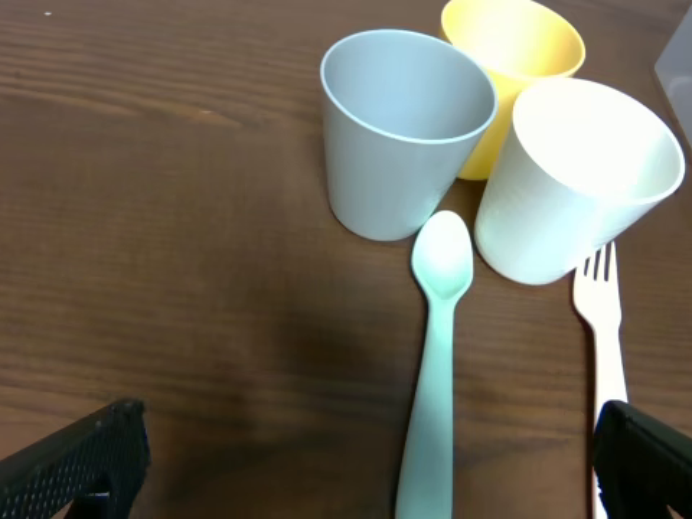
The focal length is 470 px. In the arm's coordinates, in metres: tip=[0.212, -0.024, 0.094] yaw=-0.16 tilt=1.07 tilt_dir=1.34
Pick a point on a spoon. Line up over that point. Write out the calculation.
Spoon: pixel (441, 253)
Going straight down, the gripper lands at: (319, 499)
Offset right in the picture: about 0.056 m
Offset up in the picture: about 0.116 m
Picture right, in the arm's axes = (cos(yaw), sin(yaw)) = (cos(-0.16), sin(-0.16)) = (0.987, -0.159)
Picture up, in the arm's axes = (-sin(yaw), cos(yaw)) = (0.159, 0.987)
Move = offset right * picture right + offset up * picture up = 0.056 * (0.987, -0.159) + 0.116 * (0.159, 0.987) = (0.074, 0.106) m
Goal = tip + move = (0.212, -0.024) + (0.074, 0.106) = (0.286, 0.082) m
Distance to move = sqrt(0.074^2 + 0.106^2) = 0.129 m
Lined up already (within 0.02 m)? 0.129 >= 0.02, so no
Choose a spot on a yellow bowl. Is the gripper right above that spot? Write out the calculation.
Yellow bowl: pixel (512, 33)
Going straight down, the gripper lands at: (319, 499)
Offset right in the picture: about 0.088 m
Offset up in the picture: about 0.230 m
Picture right, in the arm's axes = (cos(yaw), sin(yaw)) = (cos(-0.16), sin(-0.16)) = (0.987, -0.159)
Picture up, in the arm's axes = (-sin(yaw), cos(yaw)) = (0.159, 0.987)
Move = offset right * picture right + offset up * picture up = 0.088 * (0.987, -0.159) + 0.230 * (0.159, 0.987) = (0.123, 0.213) m
Goal = tip + move = (0.212, -0.024) + (0.123, 0.213) = (0.335, 0.189) m
Distance to move = sqrt(0.123^2 + 0.213^2) = 0.246 m
Lined up (within 0.02 m)? 0.246 >= 0.02, so no
